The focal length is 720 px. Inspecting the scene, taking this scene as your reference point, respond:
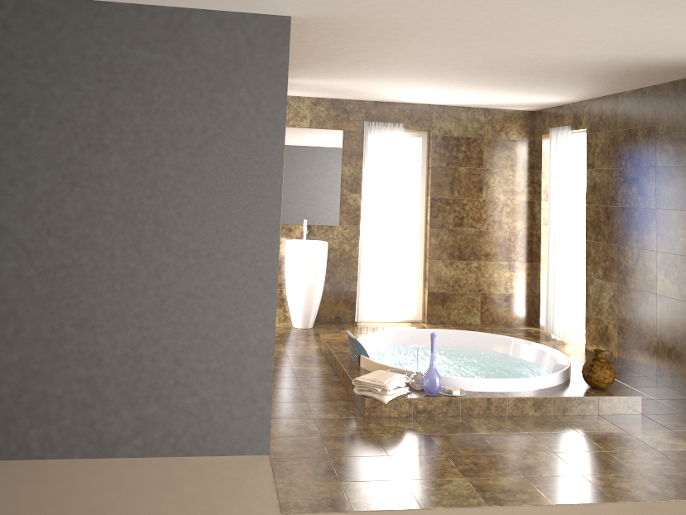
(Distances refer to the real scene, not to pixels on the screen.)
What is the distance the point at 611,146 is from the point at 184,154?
447cm

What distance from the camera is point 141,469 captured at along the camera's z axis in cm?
401

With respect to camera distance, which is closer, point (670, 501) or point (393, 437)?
point (670, 501)

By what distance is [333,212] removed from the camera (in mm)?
8086

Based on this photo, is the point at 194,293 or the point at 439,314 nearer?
the point at 194,293

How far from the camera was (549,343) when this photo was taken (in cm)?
768

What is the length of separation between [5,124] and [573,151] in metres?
6.27

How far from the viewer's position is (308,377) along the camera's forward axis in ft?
19.5

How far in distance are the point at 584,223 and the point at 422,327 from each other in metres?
2.18

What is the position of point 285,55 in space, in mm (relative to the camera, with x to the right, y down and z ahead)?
(-342, -1171, 4071)

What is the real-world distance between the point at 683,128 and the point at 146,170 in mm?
4285

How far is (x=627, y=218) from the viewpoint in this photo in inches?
260

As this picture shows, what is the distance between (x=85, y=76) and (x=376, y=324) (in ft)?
16.6

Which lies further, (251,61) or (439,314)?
(439,314)

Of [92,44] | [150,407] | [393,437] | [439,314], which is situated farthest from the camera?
[439,314]

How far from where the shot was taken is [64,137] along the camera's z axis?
391cm

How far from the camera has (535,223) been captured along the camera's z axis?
8.47 m

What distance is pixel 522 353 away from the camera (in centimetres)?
657

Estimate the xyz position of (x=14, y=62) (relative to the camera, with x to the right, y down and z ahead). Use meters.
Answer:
(-1.82, -1.06, 3.81)

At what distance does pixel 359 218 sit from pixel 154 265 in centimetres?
429

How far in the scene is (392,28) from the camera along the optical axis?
428 centimetres

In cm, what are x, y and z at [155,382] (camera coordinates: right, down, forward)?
(-103, 67, 414)

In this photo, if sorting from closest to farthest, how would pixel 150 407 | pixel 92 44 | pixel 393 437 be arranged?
pixel 92 44
pixel 150 407
pixel 393 437
